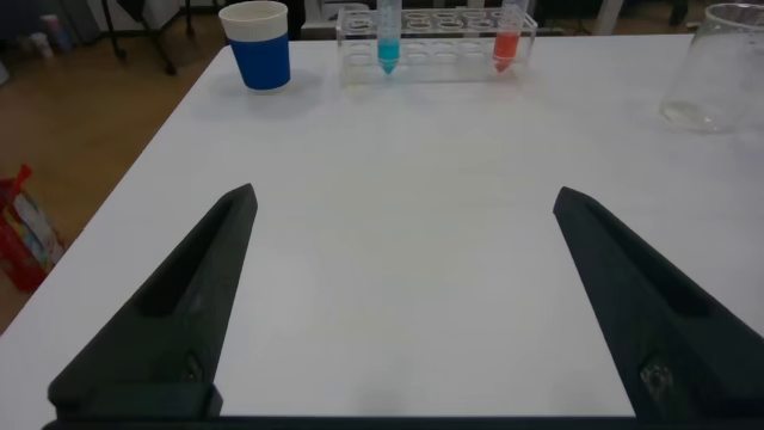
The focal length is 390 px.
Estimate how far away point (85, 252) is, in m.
0.30
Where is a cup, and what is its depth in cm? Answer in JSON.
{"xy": [253, 19], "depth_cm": 41.4}
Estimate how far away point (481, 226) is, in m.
0.31
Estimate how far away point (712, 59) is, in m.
0.37
